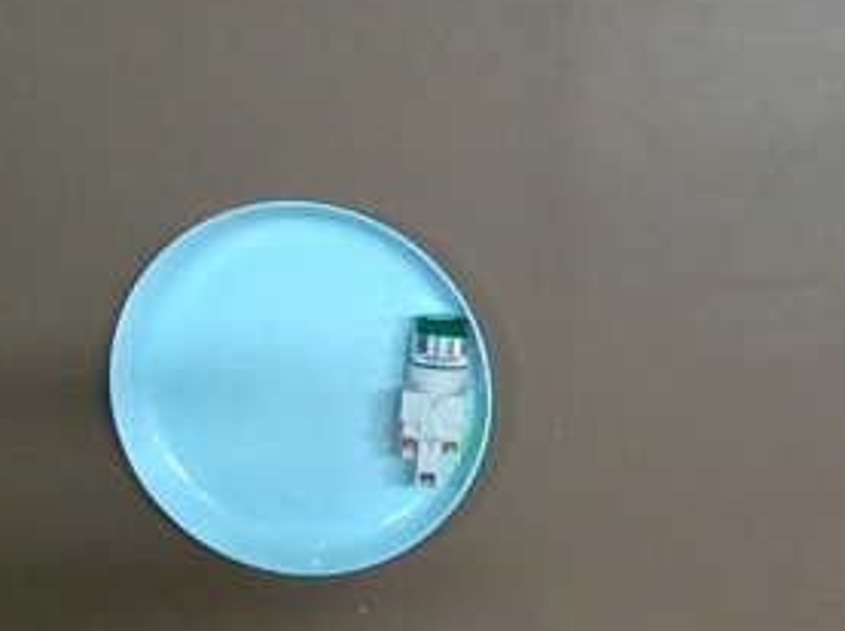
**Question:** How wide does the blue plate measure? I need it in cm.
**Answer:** 18.5 centimetres.

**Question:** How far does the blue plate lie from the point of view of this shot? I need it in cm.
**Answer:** 57.8 centimetres.

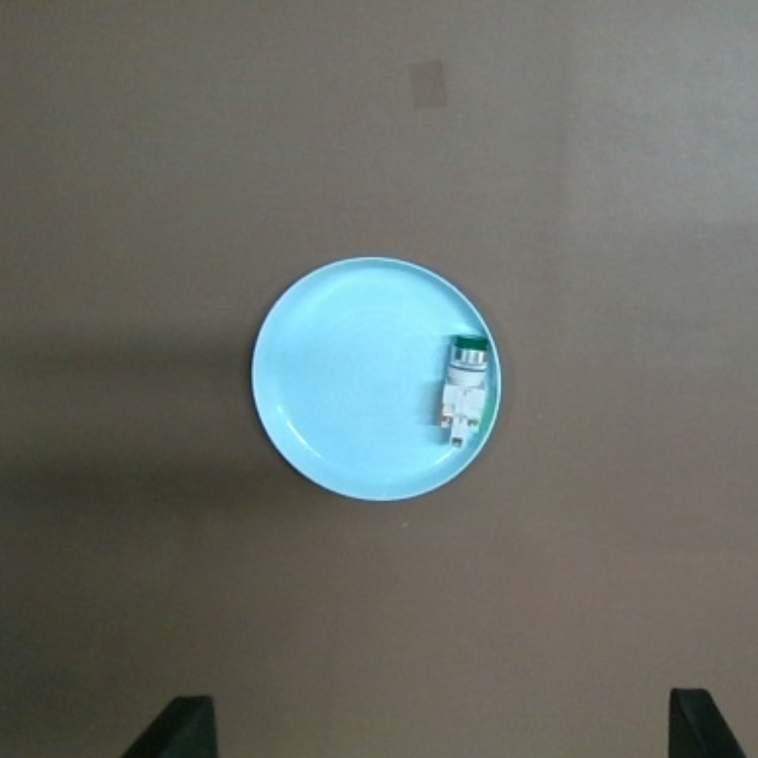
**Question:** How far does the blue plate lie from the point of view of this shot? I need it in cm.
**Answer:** 58.0 centimetres.

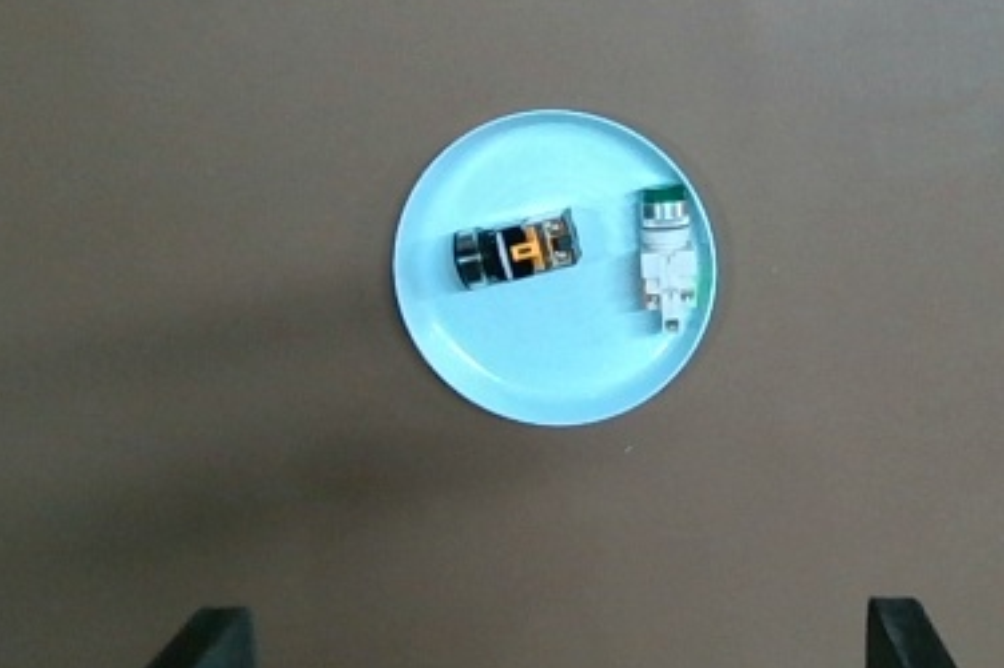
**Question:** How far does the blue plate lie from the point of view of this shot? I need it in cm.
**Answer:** 61.6 centimetres.

